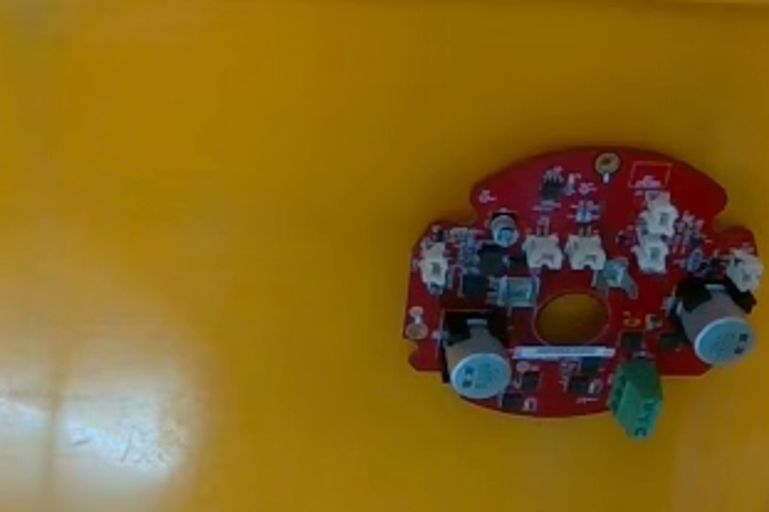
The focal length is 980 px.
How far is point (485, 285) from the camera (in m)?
0.259
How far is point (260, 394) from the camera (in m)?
0.283
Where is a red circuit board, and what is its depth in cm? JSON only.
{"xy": [592, 204], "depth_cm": 24.7}
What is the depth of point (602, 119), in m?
0.252
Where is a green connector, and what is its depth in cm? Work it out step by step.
Location: (636, 394)
Edges: (636, 357), (636, 436)
Apparent span = 436 - 357 = 79 px
Real span: about 2.1 cm
Depth = focal length * real span / apparent span = 980 * 2.1 / 79 = 26.1 cm
